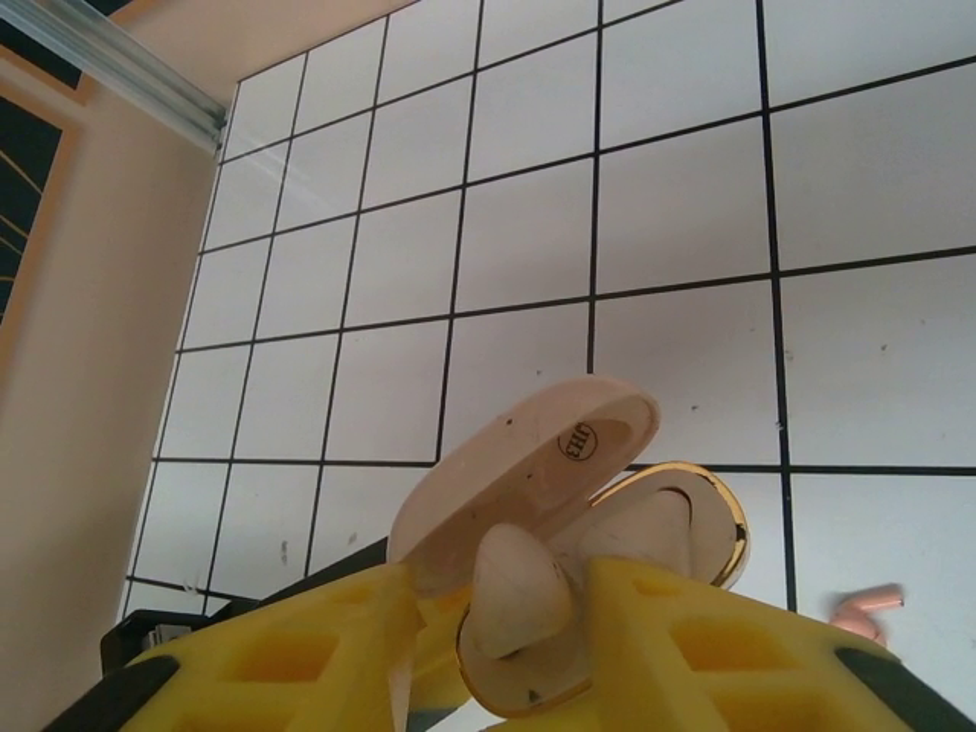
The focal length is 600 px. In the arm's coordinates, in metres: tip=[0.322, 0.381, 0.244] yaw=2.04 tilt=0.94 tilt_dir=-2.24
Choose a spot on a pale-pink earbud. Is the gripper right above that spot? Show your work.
Pale-pink earbud: pixel (517, 586)
Where the gripper would land: (502, 594)
Gap right in the image: about 0.002 m
Gap up in the image: about 0.001 m
Image right, in the arm's axes = (cos(yaw), sin(yaw)) = (cos(2.04), sin(2.04)) = (-0.452, 0.892)
Image up, in the arm's axes = (-sin(yaw), cos(yaw)) = (-0.892, -0.452)
Move = gap right * image right + gap up * image up = 0.002 * (-0.452, 0.892) + 0.001 * (-0.892, -0.452) = (-0.002, 0.001) m
Goal = tip + move = (0.322, 0.381) + (-0.002, 0.001) = (0.320, 0.382) m
Length of the move = sqrt((-0.002)^2 + 0.001^2) = 0.002 m
Lined up (within 0.02 m)? 0.002 < 0.02, so yes
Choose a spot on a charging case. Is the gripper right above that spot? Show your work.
Charging case: pixel (569, 458)
Where the gripper would land: (502, 594)
Gap right in the image: about 0.009 m
Gap up in the image: about 0.022 m
Image right, in the arm's axes = (cos(yaw), sin(yaw)) = (cos(2.04), sin(2.04)) = (-0.452, 0.892)
Image up, in the arm's axes = (-sin(yaw), cos(yaw)) = (-0.892, -0.452)
Move = gap right * image right + gap up * image up = 0.009 * (-0.452, 0.892) + 0.022 * (-0.892, -0.452) = (-0.024, -0.002) m
Goal = tip + move = (0.322, 0.381) + (-0.024, -0.002) = (0.298, 0.379) m
Length of the move = sqrt((-0.024)^2 + (-0.002)^2) = 0.024 m
Lined up (within 0.02 m)? 0.024 >= 0.02, so no
